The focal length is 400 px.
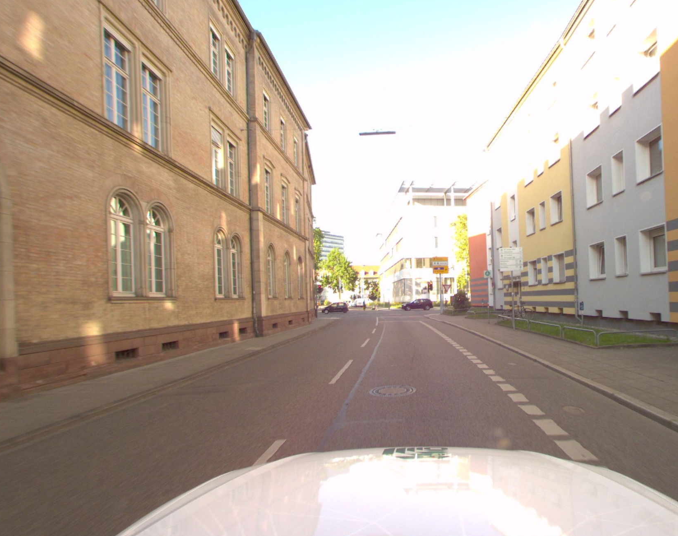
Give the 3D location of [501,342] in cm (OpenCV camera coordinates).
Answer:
(533, 237, 1214)

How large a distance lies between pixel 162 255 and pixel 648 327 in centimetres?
1504

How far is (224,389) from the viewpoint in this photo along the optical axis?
7.95m

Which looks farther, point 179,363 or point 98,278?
point 179,363

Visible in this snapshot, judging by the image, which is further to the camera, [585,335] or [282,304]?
[282,304]

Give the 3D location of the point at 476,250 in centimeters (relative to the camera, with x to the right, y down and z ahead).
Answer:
(1437, -180, 3970)

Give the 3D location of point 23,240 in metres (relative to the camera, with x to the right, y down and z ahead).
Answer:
(-5.67, -0.46, 8.62)

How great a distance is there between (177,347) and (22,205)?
5.82 metres

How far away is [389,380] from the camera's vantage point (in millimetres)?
7203

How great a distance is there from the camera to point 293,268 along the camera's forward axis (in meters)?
25.5

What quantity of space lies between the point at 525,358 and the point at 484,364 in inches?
59.1

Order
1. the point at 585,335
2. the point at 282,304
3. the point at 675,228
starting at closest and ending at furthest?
1. the point at 675,228
2. the point at 585,335
3. the point at 282,304

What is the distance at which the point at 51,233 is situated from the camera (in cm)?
922

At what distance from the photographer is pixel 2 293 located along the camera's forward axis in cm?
806

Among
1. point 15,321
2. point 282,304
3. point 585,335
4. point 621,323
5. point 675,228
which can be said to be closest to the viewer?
point 15,321

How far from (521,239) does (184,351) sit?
18087 mm

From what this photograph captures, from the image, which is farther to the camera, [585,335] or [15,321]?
[585,335]

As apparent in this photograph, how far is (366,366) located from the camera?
28.9ft

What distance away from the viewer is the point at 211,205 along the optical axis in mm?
16098

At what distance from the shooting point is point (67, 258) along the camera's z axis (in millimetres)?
9523

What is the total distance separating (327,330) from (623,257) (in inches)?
640

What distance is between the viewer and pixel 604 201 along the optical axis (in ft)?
43.0

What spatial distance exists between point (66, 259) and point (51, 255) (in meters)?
0.35
